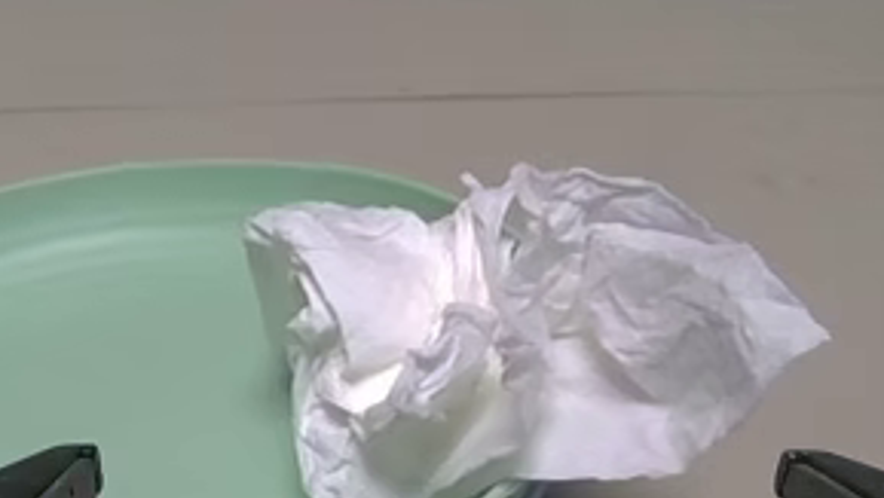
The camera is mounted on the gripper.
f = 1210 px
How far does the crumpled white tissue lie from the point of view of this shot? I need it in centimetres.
16.9cm.
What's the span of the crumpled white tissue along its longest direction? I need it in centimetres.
7.6cm.
